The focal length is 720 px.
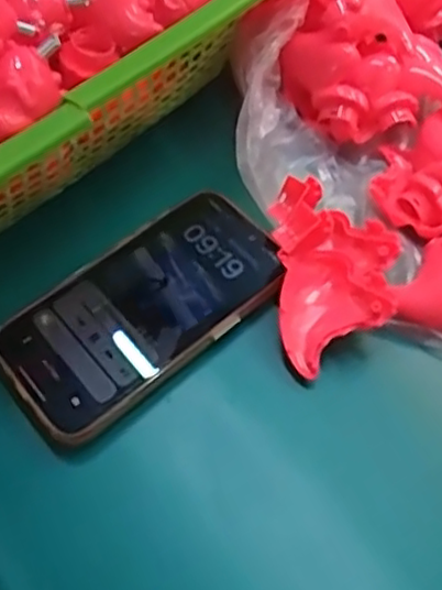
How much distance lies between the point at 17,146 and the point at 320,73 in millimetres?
178

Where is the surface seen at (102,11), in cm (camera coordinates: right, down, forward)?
(-6.2, -14.8, 36.0)

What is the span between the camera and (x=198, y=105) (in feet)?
1.488

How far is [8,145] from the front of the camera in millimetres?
316

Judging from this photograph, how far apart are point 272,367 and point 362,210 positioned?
100 mm

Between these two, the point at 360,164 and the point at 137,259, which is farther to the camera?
the point at 360,164

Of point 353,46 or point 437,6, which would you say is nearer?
point 353,46

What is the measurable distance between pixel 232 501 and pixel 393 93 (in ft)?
0.769

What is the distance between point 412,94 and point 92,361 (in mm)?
232

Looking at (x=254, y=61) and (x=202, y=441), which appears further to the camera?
(x=254, y=61)

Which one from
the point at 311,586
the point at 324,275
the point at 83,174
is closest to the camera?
the point at 311,586

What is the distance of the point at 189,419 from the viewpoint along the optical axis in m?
0.351

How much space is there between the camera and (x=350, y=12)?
37.8cm

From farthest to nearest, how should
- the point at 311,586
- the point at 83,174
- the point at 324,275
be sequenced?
the point at 83,174, the point at 324,275, the point at 311,586

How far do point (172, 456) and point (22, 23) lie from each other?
21.4cm

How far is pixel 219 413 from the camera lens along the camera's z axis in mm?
353

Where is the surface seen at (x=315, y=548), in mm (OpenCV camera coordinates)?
(41, 110, 335)

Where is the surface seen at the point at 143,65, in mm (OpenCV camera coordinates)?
(-38, -112, 342)

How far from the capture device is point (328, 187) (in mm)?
400

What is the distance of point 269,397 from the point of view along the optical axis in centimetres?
35.5

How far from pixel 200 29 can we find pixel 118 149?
0.301 feet

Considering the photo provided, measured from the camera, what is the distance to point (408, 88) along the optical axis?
40.4 centimetres

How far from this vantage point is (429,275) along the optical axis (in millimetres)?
362
